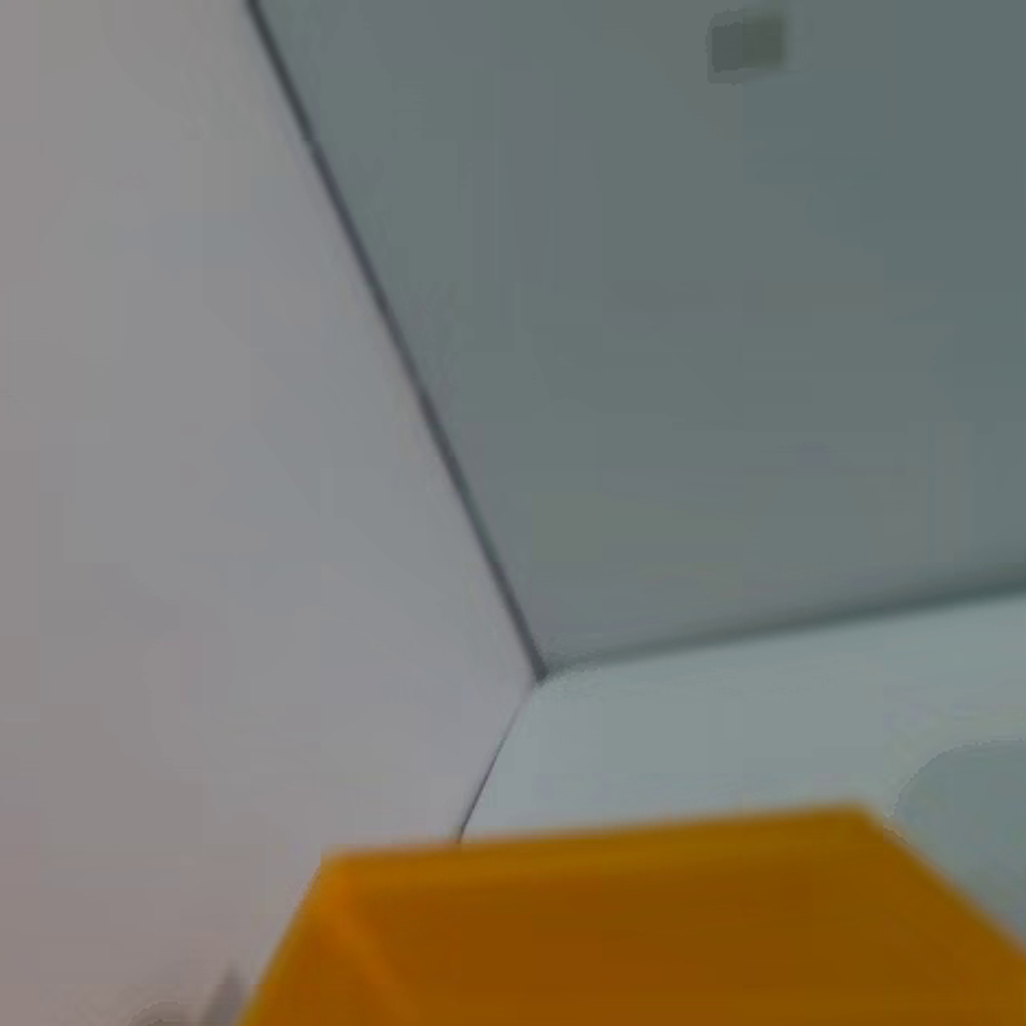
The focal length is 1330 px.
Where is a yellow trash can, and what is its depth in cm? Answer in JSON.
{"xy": [638, 934], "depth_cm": 41.2}
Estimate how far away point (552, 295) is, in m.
0.629
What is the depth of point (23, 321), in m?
0.477
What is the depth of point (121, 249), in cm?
52.5
